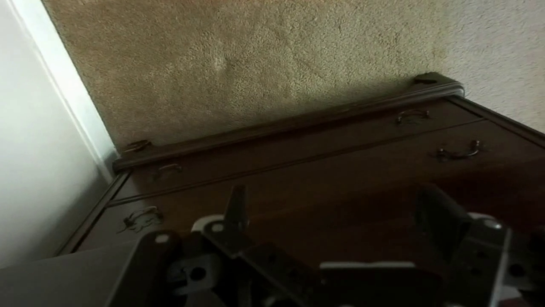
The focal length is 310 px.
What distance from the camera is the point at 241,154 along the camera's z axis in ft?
2.386

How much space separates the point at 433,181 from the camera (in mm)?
479

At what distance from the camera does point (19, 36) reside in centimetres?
65.7

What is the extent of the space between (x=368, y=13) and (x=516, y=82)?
1.579ft

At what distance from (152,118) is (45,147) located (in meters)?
0.258

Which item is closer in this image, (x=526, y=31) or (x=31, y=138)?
(x=31, y=138)

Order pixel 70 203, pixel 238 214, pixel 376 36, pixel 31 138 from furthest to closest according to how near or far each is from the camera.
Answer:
pixel 376 36 → pixel 70 203 → pixel 31 138 → pixel 238 214

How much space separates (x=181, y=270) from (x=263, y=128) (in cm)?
70.0

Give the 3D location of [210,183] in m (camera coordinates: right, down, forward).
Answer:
(-0.129, 0.056, 0.634)

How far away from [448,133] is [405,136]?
0.244 feet

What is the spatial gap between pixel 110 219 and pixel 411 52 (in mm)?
815

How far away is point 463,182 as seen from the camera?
1.513ft

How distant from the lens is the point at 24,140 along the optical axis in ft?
2.023

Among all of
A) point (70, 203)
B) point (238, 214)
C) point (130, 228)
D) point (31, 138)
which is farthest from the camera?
point (70, 203)

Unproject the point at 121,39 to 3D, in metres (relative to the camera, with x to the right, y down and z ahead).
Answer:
(-0.372, -0.283, 0.762)

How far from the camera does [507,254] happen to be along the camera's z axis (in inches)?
3.79

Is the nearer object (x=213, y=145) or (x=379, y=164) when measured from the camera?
(x=379, y=164)

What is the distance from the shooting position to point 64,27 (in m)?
0.743

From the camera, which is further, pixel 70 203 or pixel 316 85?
pixel 316 85

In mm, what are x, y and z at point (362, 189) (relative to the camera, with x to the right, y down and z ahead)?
(142, 55, 503)

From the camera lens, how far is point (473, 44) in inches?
32.58

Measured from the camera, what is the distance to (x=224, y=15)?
75.5cm
